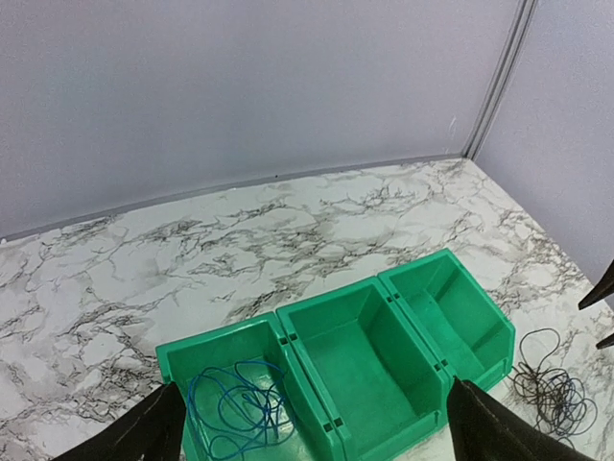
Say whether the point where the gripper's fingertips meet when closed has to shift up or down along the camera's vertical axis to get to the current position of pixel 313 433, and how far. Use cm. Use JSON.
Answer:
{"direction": "down", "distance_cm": 13.3}

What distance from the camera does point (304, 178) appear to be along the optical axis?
60.2 cm

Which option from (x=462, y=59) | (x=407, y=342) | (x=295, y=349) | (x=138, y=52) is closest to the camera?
(x=295, y=349)

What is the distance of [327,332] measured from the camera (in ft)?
1.244

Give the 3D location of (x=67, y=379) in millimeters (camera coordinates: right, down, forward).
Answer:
(-290, 169, 282)

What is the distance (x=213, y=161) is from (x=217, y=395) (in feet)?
1.247

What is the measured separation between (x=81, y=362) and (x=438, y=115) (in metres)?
0.802

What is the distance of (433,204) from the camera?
1.966 feet

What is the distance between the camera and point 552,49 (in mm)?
502

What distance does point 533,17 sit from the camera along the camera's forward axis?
0.507 metres

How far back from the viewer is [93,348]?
1.042ft

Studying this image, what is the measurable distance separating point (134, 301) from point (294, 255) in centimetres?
23.1

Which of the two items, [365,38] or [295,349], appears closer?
[295,349]

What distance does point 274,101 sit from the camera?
500 mm

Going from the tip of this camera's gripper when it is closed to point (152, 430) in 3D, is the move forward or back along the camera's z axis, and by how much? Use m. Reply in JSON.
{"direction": "back", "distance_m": 0.021}

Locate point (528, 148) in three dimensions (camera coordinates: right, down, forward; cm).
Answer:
(51.9, -21.4, 64.4)

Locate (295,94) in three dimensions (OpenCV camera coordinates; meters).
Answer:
(-0.030, -0.237, 0.505)

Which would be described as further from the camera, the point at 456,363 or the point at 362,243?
the point at 362,243

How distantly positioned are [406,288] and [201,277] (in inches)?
10.65

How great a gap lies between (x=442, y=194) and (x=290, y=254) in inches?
14.07

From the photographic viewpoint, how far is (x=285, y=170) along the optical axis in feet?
2.016

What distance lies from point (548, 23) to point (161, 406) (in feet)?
2.876

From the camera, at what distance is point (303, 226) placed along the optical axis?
509 mm

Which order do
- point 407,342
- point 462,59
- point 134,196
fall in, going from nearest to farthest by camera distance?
point 407,342 → point 134,196 → point 462,59

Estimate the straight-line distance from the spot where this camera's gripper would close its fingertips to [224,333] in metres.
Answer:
0.210

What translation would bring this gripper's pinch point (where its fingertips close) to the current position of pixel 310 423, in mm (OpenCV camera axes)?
(-3, 117, 171)
